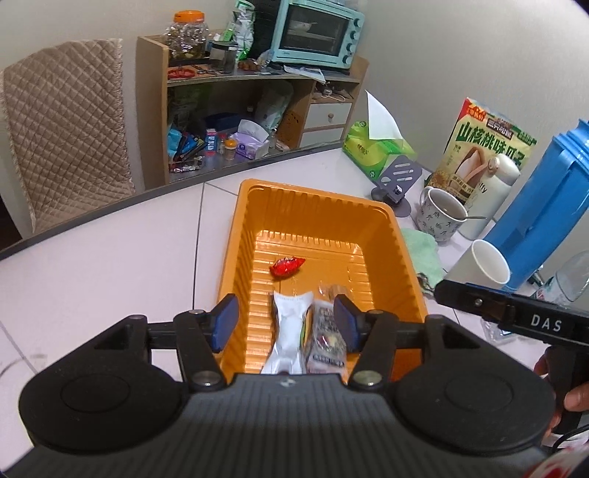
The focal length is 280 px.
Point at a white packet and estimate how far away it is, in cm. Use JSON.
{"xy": [285, 357], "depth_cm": 24.1}
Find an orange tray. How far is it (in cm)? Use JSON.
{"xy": [350, 241], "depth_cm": 39.9}
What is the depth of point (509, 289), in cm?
37.1
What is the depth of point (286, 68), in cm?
89.0
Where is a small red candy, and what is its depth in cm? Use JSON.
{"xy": [287, 266], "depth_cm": 32.5}
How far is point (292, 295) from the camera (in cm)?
32.0
